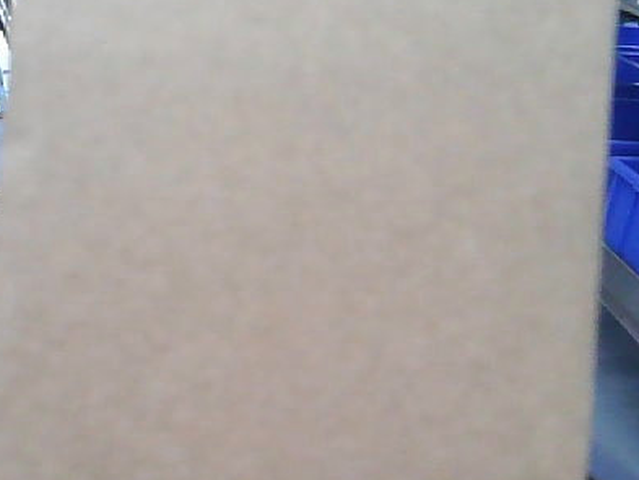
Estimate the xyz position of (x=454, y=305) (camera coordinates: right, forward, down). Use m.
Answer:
(0.011, 0.070, 0.006)

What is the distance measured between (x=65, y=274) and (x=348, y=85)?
30 millimetres

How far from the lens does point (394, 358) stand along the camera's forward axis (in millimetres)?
72

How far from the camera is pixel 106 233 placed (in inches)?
2.78

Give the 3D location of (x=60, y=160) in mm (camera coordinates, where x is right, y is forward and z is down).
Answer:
(-23, 70, -7)

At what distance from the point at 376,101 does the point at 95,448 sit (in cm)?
3.9

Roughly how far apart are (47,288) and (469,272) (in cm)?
3.7

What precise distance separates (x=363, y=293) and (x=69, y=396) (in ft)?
0.091

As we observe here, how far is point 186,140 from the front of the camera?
7.1 centimetres

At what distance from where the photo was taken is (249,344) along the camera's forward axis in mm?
71

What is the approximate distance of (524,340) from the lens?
0.242ft

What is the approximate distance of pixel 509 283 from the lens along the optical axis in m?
0.073

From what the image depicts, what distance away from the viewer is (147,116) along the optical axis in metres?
0.071

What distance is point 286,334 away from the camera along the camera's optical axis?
71 mm

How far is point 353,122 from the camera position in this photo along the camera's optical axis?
0.067 meters

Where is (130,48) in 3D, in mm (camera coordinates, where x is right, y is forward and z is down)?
(-17, 71, -17)

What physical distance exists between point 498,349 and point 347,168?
0.071 ft
